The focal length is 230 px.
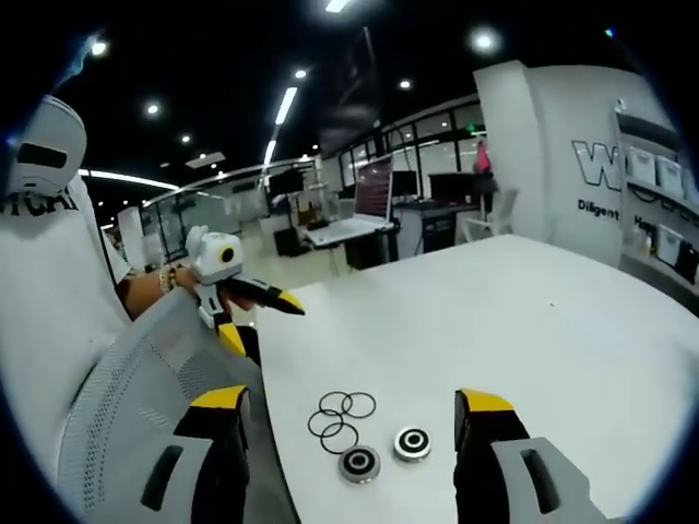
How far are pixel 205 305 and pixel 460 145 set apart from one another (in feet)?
12.566

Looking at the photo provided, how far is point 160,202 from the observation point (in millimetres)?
3658

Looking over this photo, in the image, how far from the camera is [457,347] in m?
0.336

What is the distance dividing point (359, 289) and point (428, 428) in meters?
0.404

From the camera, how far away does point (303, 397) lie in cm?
28.2

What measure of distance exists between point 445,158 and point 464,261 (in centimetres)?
337.8

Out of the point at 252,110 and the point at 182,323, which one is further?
the point at 252,110

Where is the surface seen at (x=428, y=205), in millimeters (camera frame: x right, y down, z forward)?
(795, -746, 2239)

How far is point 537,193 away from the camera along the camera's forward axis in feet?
4.866

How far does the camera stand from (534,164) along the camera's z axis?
4.685ft

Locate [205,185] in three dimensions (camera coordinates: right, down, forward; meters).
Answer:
(-3.428, -2.162, 4.307)

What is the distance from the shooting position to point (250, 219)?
479.4cm

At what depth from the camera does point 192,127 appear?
232.5 cm

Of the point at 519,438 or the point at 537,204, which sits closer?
the point at 519,438

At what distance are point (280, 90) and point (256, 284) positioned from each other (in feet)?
10.513

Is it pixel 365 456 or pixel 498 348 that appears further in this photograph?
pixel 498 348

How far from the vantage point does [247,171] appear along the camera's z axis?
467.3 centimetres
